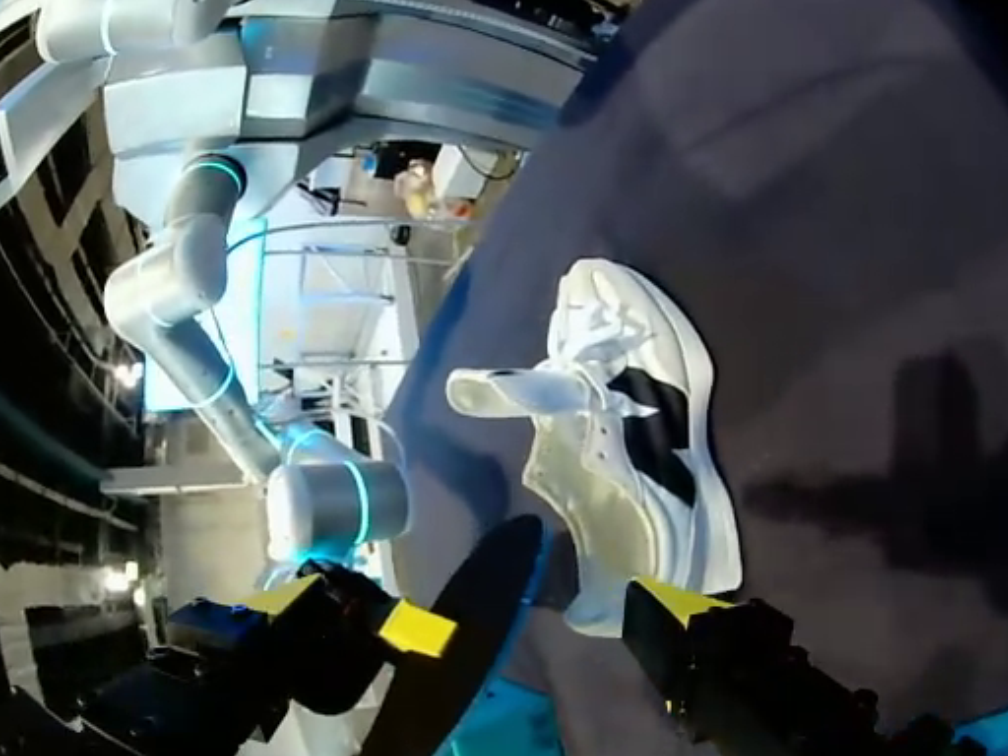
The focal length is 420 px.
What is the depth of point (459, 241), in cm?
244.0
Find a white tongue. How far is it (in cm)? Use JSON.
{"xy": [546, 398], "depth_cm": 23.2}
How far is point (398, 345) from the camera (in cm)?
308.7
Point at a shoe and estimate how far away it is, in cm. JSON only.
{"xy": [615, 398], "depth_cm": 25.4}
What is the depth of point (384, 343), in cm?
348.2
